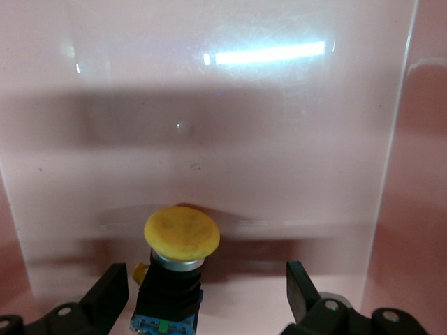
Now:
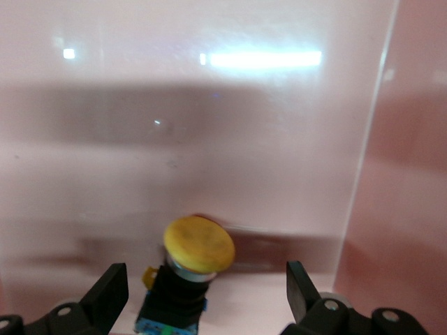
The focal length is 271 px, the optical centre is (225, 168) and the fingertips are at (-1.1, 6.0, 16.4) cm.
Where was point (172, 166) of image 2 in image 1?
[196, 168]
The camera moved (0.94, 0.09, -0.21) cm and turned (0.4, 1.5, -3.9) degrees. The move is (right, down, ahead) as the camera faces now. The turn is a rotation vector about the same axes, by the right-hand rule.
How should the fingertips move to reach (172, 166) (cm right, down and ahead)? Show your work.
Same point in image 1: (196, 168)
Lens distortion: small
Corrected for the turn = (196, 168) rotated by (-0.4, -1.5, 3.9) degrees = (189, 168)
Parallax in x = 189 - 172 = 17 px
Pixels from centre = 189 - 225 = -36 px
Depth = (focal length · move right - pixels from centre · move ahead) / parallax = (271 · 0.94 - (-36) · (-0.21)) / 17 = (254.74 - 7.56) / 17 = 247.18 / 17 = 14.5 cm
Right of the camera = (x - centre x) · depth / focal length = (172 - 225) · 14.5 / 271 = -2.8 cm
Down from the camera = (y - centre y) · depth / focal length = (166 - 168) · 14.5 / 271 = -0.1 cm
From the fingertips = (right, down, depth) - fingertips = (-2.8, -0.1, 14.5) - (-1.1, 6.0, 16.4) = (-1.7, -6.1, -1.9) cm
Would the fingertips close on that exact spot? no
